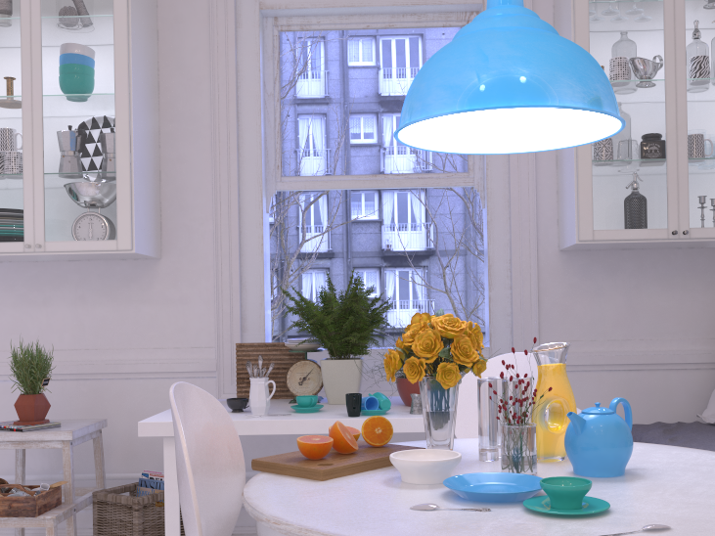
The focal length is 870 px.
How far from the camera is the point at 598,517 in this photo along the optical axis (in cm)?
139

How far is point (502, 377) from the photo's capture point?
1720mm

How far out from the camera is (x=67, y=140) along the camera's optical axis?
3.61m

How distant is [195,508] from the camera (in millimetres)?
1467

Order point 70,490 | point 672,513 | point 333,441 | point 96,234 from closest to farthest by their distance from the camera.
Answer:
point 672,513 < point 333,441 < point 70,490 < point 96,234

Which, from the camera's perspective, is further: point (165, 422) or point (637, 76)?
point (637, 76)

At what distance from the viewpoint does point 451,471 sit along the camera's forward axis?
172 centimetres

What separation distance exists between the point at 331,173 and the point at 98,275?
1163 millimetres

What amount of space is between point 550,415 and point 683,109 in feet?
6.54

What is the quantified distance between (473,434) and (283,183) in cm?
184

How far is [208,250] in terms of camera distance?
13.0 ft

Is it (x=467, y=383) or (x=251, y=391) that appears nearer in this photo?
(x=467, y=383)

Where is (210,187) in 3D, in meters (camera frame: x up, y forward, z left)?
(0.36, 3.98, 0.66)

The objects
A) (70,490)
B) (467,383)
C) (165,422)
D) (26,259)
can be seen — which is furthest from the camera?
(26,259)

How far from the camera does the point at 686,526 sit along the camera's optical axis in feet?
4.34

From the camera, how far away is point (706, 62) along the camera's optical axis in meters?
3.49

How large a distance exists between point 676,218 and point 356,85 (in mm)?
1582

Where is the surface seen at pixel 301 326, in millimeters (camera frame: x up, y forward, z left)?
(-225, 3343, 214)

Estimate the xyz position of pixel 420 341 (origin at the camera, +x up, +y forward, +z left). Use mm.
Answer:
(-167, 1956, -142)

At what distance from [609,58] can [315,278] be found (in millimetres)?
4121

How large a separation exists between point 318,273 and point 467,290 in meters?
1.25

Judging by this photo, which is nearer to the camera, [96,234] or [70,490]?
[70,490]

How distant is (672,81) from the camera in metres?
3.50
